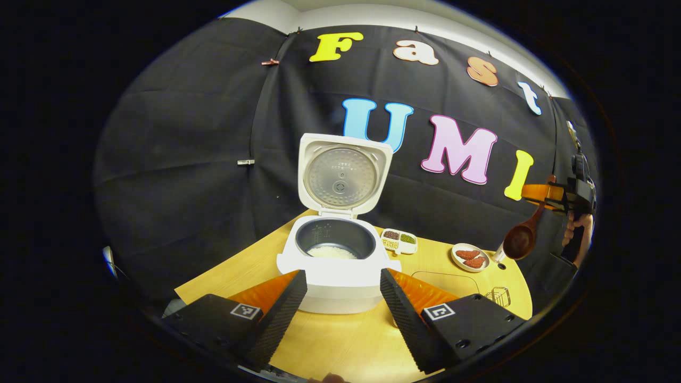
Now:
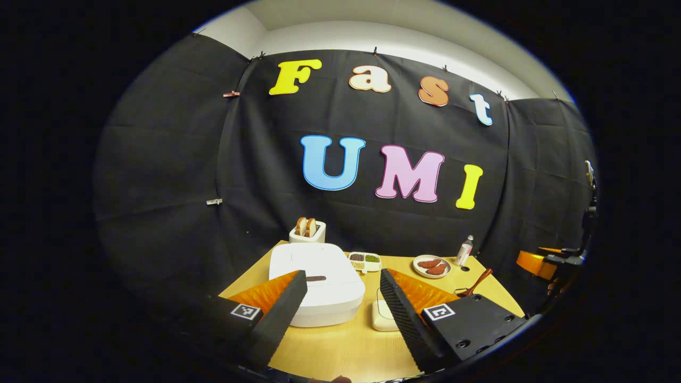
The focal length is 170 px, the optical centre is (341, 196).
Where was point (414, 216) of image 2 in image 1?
[460, 198]
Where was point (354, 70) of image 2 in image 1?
[398, 43]
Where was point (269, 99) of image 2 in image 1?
[309, 66]
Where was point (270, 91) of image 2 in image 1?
[311, 58]
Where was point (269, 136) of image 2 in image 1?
[310, 99]
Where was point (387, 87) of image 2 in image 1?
[434, 60]
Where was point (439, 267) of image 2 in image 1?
[478, 260]
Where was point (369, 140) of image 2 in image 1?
[417, 107]
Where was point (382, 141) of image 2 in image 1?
[431, 110]
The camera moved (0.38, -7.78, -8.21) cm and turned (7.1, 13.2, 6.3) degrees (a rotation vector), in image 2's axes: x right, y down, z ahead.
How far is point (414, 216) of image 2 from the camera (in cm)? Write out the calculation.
Match in image 1: (460, 198)
Lens distortion: too large to triangulate
Depth ≈ 83.4 cm
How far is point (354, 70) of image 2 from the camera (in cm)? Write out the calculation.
Match in image 1: (398, 43)
Lens distortion: too large to triangulate
Depth ≈ 71.4 cm
